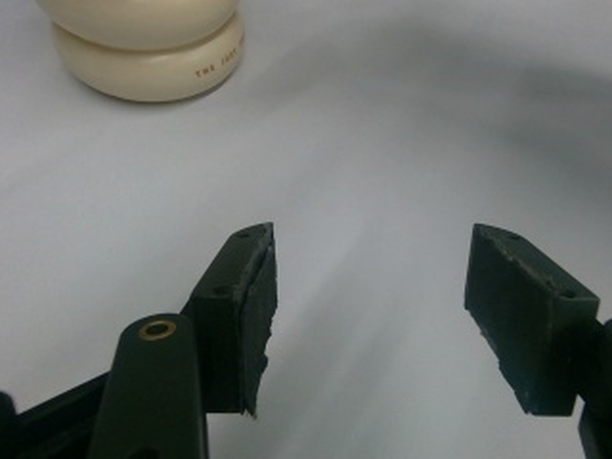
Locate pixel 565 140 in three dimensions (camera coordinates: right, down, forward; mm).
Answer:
(174, -60, 265)

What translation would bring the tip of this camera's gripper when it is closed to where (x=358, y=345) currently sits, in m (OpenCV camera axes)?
(0.005, 0.043, 0.069)

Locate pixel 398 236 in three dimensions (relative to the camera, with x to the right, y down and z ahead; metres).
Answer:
(0.048, 0.004, 0.213)

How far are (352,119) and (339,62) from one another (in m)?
0.054

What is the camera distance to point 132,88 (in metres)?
0.227

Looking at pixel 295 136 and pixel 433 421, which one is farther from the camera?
pixel 295 136

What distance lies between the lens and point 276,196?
0.219 metres

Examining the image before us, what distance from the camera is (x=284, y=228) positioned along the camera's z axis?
208 millimetres

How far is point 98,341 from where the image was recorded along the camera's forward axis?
17.3 cm

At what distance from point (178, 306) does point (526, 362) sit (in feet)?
0.477

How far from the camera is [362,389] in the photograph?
172 millimetres

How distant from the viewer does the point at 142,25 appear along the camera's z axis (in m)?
0.200

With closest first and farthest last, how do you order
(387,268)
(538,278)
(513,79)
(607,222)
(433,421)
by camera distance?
(538,278)
(433,421)
(387,268)
(607,222)
(513,79)

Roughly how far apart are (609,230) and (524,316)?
206mm

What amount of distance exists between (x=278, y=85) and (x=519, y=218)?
0.544 ft

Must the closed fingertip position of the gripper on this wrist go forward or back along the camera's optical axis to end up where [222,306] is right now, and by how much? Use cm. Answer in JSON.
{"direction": "back", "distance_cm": 4.0}

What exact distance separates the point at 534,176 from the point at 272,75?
0.176 m

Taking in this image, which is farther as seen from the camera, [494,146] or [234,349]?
[494,146]

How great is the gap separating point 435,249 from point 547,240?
0.069 meters

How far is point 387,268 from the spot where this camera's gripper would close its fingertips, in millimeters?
93

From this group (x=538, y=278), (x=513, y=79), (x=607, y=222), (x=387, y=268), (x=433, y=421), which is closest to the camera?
(x=538, y=278)

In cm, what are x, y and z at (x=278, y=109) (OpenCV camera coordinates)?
(-1.6, -7.2, 25.1)

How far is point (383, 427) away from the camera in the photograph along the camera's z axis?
0.540 ft

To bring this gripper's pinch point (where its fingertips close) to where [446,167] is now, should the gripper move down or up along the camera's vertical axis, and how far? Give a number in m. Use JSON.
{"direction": "up", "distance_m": 0.044}

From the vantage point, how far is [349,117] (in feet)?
0.835

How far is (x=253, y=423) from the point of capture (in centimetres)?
16.2
